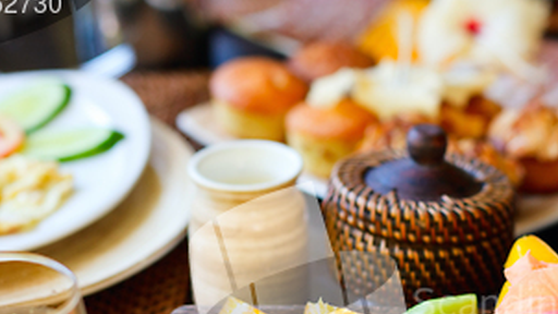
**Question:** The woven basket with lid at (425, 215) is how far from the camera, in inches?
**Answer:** Relative to the camera, the woven basket with lid at (425, 215) sits at a depth of 32.0 inches.

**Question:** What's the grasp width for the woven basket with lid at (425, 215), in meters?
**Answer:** For the woven basket with lid at (425, 215), the width is 0.115 meters.

